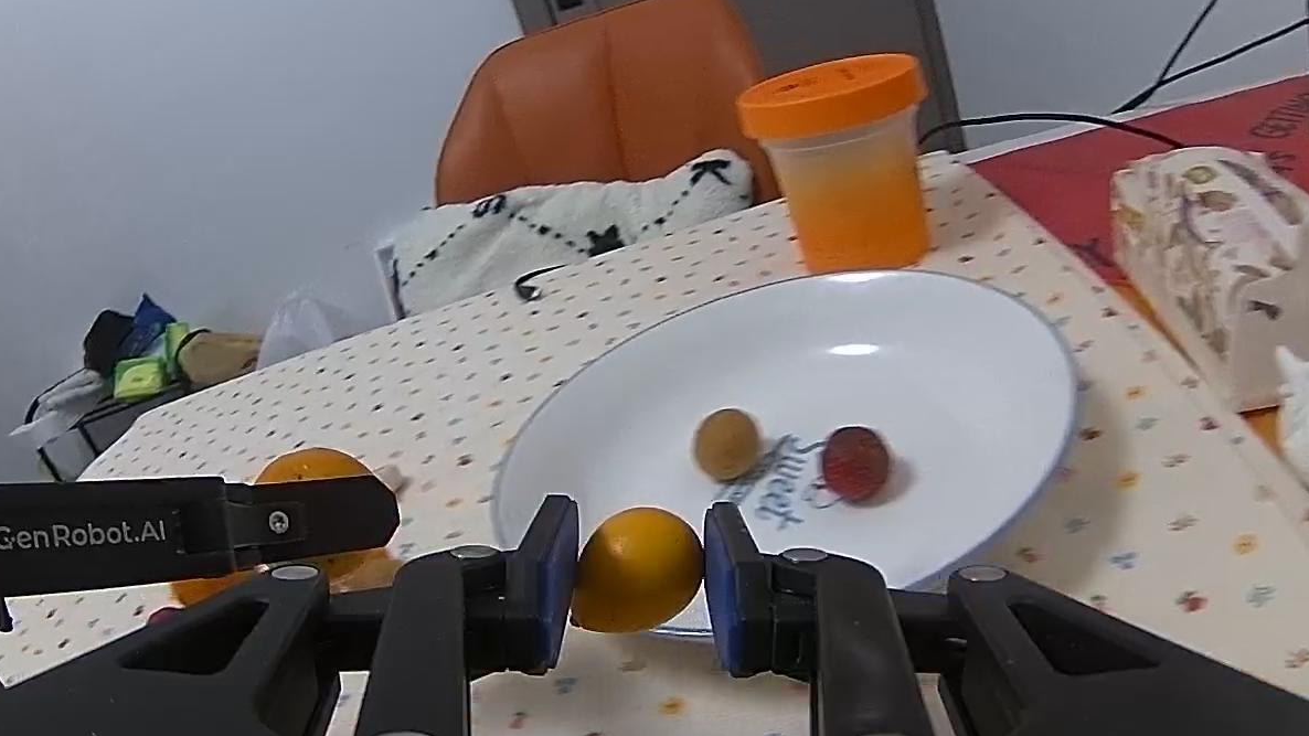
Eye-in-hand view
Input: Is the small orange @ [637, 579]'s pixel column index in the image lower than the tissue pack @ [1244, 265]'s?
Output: yes
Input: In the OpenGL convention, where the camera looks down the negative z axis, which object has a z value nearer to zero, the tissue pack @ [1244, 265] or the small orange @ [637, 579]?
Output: the small orange
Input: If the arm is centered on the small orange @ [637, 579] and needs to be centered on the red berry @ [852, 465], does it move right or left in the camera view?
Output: right
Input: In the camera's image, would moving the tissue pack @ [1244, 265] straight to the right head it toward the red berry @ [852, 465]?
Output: no
